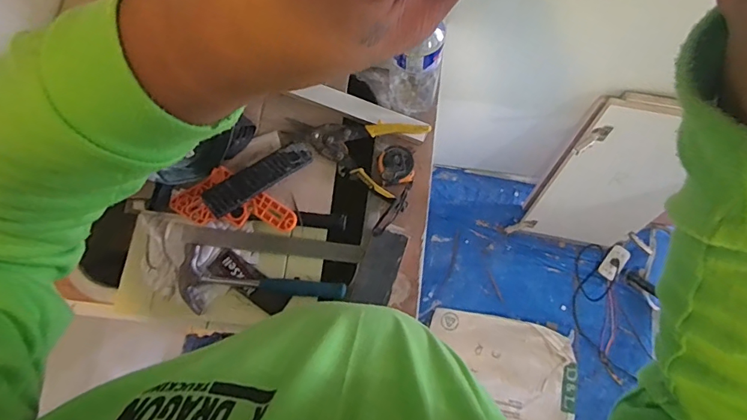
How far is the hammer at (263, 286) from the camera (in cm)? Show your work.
Edges: (178, 283), (347, 286)
Physical size parallel to the image plane ≈ 25.0 cm
Apparent size = √((347 - 178)² + (286 - 283)²) = 169 px
Focal length ≈ 460 px
Depth = focal length × physical size / apparent size = 460 × 25.0 / 169 = 68.0 cm
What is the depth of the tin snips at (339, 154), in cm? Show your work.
Edges: (291, 124), (431, 128)
Physical size parallel to the image plane ≈ 23.3 cm
Apparent size = √((431 - 291)² + (128 - 124)²) = 140 px
Depth = focal length × physical size / apparent size = 460 × 23.3 / 140 = 76.6 cm
